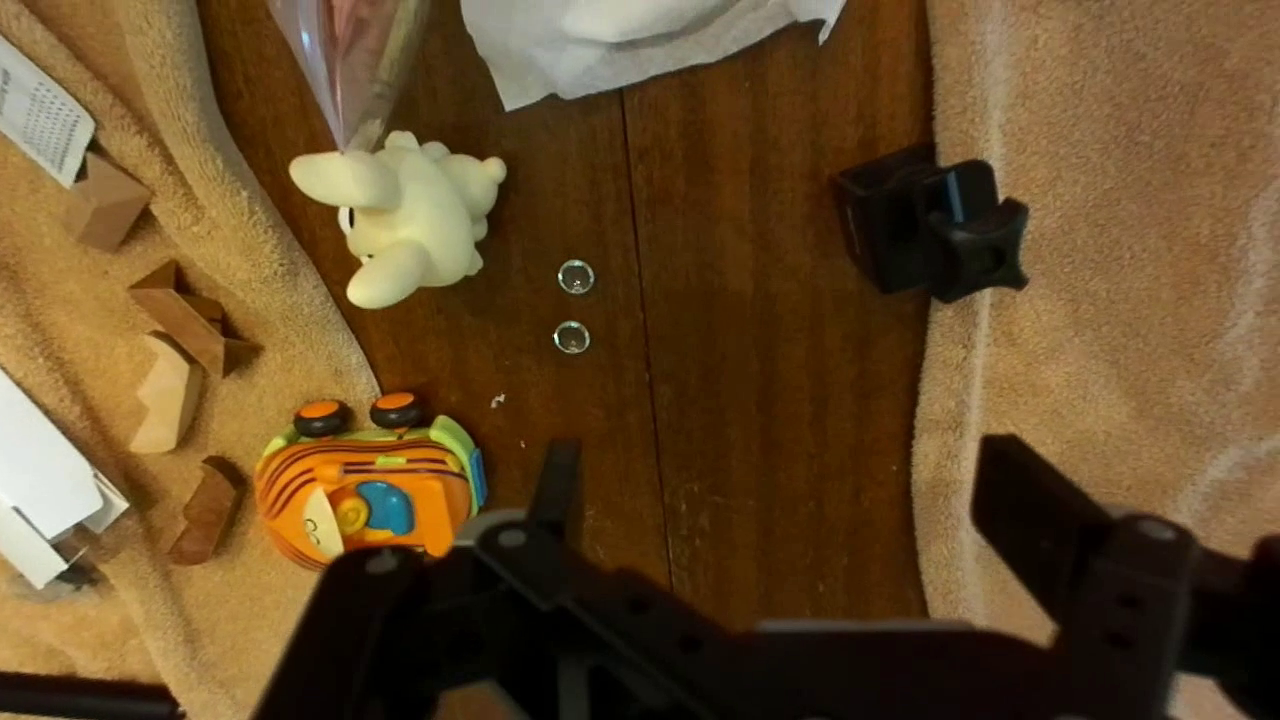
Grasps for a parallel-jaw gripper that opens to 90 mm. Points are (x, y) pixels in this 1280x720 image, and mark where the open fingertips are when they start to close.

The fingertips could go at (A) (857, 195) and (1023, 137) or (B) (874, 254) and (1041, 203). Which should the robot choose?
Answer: B

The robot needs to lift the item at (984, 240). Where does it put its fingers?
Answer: [[838, 244], [1044, 269]]

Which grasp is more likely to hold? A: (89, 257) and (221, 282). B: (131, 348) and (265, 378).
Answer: B

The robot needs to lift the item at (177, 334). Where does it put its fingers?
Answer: [[136, 351], [260, 377]]

